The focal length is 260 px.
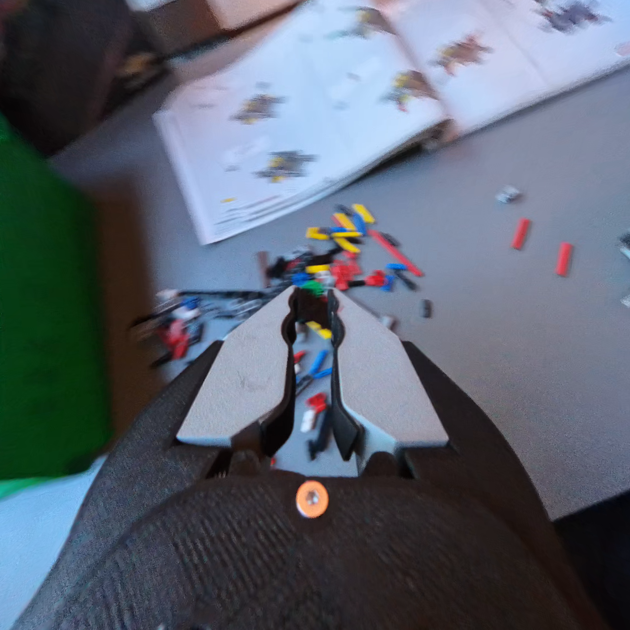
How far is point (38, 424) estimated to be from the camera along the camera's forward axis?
0.181m

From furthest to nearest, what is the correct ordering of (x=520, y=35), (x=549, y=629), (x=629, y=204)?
(x=520, y=35) > (x=629, y=204) > (x=549, y=629)

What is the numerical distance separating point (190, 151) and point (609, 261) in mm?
430

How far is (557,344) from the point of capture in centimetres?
22.5

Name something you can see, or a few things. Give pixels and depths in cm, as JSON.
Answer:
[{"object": "grey table", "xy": [511, 341], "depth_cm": 22.9}]

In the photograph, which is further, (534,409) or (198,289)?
(198,289)

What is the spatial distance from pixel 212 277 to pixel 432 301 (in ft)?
0.710

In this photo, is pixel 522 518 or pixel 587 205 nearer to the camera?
pixel 522 518

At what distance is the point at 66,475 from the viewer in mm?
192

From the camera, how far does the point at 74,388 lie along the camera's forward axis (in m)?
0.217

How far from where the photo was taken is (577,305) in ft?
0.753

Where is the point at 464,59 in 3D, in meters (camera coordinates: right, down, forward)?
(0.160, -0.275, 0.284)

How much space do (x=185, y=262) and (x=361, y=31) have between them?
0.290 metres

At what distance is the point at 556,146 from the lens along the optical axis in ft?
0.852

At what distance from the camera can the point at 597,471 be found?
20.4 centimetres

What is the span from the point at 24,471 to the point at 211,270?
0.637 ft

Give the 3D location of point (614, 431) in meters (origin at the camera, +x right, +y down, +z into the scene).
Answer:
(0.236, 0.092, 0.208)

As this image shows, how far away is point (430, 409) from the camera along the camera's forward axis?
7.1 centimetres
